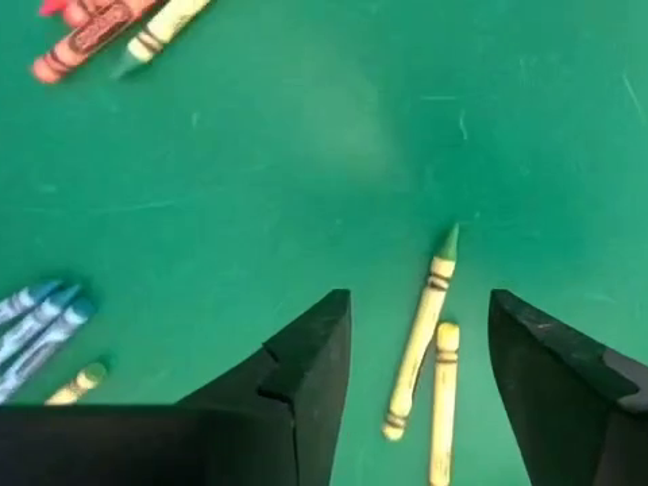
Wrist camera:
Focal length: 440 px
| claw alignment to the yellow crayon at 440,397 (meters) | 0.011 right, 0.064 down |
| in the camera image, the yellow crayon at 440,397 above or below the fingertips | below |
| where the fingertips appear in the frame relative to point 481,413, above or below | above |
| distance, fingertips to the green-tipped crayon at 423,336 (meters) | 0.066 |
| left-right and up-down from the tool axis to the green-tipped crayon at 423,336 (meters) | 0.004 right, 0.040 down |
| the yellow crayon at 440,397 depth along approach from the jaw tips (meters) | 0.045 |
